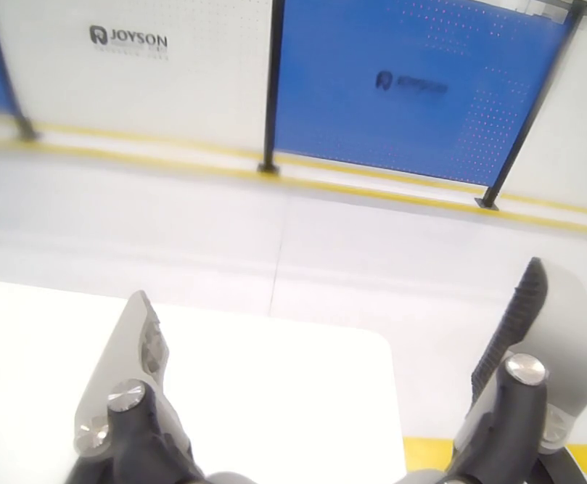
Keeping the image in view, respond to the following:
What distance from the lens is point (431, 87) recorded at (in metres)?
1.853

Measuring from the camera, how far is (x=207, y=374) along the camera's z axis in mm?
409

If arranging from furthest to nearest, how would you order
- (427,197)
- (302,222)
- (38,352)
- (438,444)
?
(427,197) > (302,222) > (438,444) > (38,352)

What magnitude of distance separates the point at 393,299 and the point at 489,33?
1428 mm

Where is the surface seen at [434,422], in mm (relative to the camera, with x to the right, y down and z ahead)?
(453, 583, 1032)

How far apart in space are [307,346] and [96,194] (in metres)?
1.730

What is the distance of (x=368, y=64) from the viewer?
5.998 ft

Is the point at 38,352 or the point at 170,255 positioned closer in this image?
the point at 38,352

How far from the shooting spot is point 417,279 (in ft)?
5.050

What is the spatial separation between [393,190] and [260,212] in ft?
2.728

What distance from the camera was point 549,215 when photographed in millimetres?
2084

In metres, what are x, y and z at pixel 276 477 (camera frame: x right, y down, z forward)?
(-0.019, 0.230, 0.325)

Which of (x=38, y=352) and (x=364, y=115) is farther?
(x=364, y=115)

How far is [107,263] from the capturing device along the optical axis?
1485 mm

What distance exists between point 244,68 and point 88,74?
853 mm

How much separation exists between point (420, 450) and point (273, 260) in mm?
937

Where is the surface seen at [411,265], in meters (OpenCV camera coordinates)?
(0.559, 0.109, 1.605)

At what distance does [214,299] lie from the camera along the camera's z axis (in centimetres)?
137.4

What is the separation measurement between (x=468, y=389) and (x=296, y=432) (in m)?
1.026

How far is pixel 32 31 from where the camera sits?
192.4cm

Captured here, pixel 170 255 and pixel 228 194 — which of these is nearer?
pixel 170 255

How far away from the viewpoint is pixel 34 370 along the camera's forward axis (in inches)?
15.67

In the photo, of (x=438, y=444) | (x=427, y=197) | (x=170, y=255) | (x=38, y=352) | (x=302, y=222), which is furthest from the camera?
(x=427, y=197)
